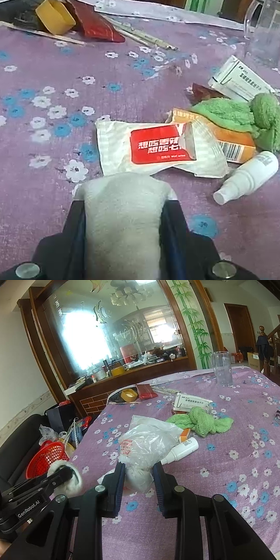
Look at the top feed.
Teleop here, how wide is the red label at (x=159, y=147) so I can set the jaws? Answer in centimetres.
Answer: 3.8 cm.
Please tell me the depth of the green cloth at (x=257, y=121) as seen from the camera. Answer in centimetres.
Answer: 36.0 cm.
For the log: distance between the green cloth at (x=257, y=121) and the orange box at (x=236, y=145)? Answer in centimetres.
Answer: 5.4 cm.
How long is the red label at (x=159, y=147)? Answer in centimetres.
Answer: 5.9 cm.
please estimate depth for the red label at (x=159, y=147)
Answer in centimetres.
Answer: 29.9 cm.
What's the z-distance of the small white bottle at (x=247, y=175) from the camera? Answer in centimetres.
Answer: 29.2 cm.
